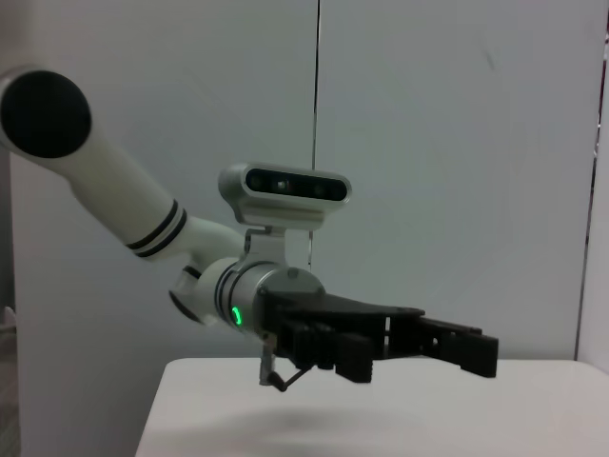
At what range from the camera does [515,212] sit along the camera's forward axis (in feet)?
2.698

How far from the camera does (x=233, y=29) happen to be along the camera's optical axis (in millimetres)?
735

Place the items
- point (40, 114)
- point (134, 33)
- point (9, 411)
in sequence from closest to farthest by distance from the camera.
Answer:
point (40, 114) → point (134, 33) → point (9, 411)

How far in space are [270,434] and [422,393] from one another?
0.211 m

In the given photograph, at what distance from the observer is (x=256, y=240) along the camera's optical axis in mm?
484

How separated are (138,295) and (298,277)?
407 mm

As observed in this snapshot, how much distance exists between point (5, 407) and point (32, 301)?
1.421m

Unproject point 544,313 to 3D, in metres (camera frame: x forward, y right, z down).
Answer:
(0.852, 0.343, 0.123)

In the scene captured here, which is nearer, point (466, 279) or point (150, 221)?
point (150, 221)

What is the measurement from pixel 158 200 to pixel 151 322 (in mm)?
346

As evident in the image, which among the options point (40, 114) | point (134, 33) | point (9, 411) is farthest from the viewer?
point (9, 411)

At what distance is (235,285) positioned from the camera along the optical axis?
46.2 cm

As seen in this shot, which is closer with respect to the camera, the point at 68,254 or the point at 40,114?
the point at 40,114

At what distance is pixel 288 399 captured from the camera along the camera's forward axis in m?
0.686

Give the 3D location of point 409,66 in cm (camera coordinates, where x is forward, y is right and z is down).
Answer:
(76.9, 13.1, -21.7)

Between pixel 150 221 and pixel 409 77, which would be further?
pixel 409 77

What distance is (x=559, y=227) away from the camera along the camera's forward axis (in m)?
0.833

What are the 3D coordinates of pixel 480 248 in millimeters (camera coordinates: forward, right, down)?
(826, 241, 27)

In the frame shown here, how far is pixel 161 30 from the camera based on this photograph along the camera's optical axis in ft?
2.382

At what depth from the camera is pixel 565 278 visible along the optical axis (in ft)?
2.780

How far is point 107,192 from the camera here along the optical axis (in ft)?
1.548

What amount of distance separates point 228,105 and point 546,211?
469mm

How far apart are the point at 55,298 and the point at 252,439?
0.357 metres
